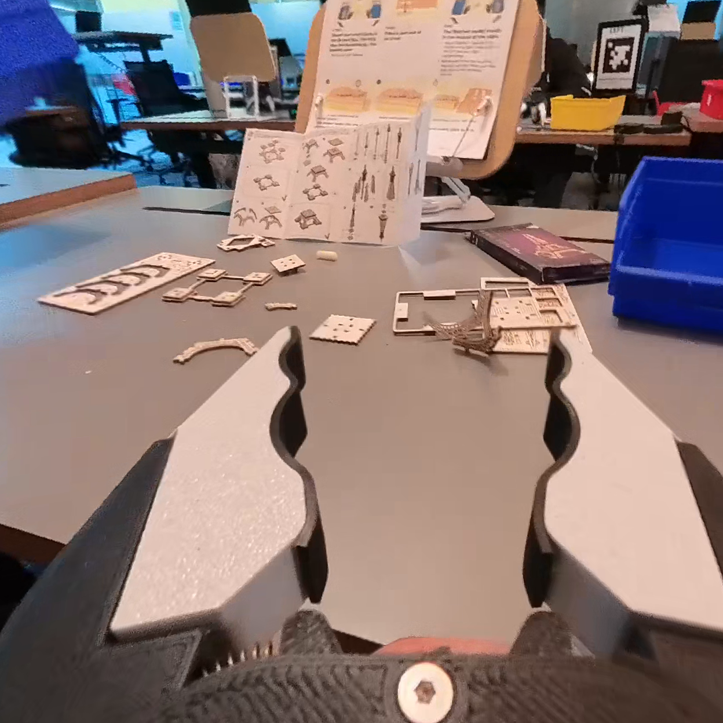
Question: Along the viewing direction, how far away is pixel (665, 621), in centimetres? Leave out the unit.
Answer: 5.5

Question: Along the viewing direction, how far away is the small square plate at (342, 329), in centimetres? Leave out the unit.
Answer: 43.2

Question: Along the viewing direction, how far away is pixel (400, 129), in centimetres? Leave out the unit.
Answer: 62.6

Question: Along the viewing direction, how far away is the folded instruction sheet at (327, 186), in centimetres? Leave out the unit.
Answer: 67.6

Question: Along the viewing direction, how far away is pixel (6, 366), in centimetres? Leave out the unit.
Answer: 43.3

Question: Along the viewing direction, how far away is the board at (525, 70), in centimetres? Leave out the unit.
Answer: 56.6

